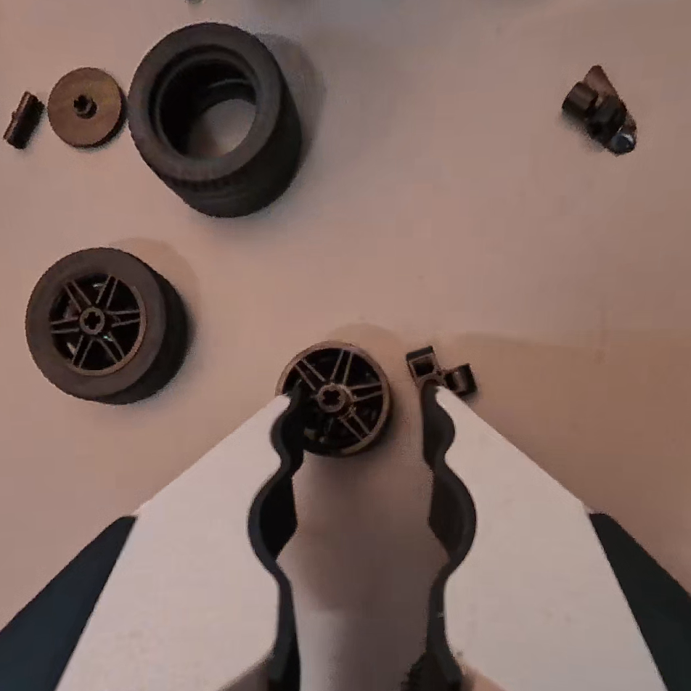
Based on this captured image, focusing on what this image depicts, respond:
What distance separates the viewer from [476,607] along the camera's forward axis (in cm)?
7.1

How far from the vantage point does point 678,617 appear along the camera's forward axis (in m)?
0.07

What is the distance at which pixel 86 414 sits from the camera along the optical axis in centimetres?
17.8

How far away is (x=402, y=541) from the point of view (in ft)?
0.51

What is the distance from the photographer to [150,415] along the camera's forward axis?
0.574ft

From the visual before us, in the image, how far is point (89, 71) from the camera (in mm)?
198

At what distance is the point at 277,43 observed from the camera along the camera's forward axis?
19.4cm
